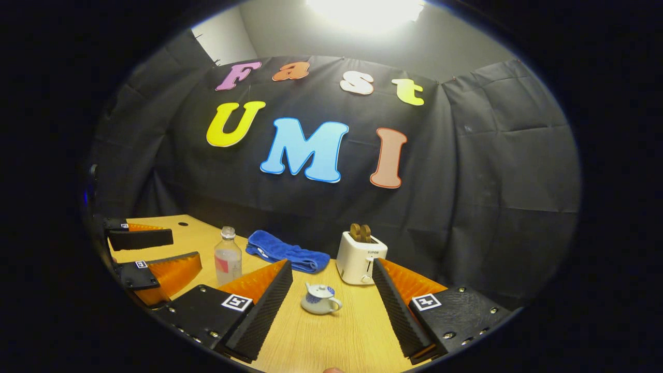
closest between pixel (413, 250) and pixel (355, 305): pixel (355, 305)
closest between pixel (352, 228) and pixel (338, 76): pixel (352, 228)
closest between pixel (445, 217) and pixel (306, 314): pixel (306, 314)
